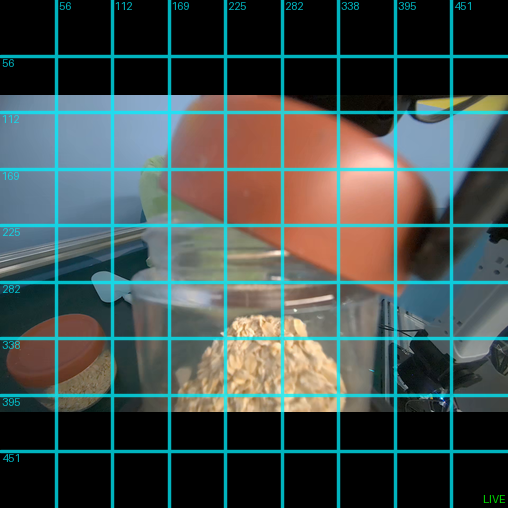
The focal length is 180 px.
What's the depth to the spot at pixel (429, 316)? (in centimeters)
The distance from the camera to the spot at pixel (429, 316) is 62.1 centimeters.
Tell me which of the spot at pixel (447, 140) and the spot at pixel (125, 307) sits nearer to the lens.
When the spot at pixel (447, 140) and the spot at pixel (125, 307) are compared by distance to the camera, the closer is the spot at pixel (125, 307).
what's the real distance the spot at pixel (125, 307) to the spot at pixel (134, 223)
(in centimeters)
The distance from the spot at pixel (125, 307) to the spot at pixel (134, 223) is 24.2 centimeters.
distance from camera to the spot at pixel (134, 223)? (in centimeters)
The spot at pixel (134, 223) sits 50.4 centimeters from the camera.
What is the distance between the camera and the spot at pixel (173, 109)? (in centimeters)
The spot at pixel (173, 109) sits 45.7 centimeters from the camera.
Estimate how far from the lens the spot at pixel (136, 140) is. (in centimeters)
Seen from the camera, the spot at pixel (136, 140) lies at a depth of 42.5 centimeters.
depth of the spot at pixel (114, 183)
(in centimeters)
The depth of the spot at pixel (114, 183) is 42.6 centimeters.
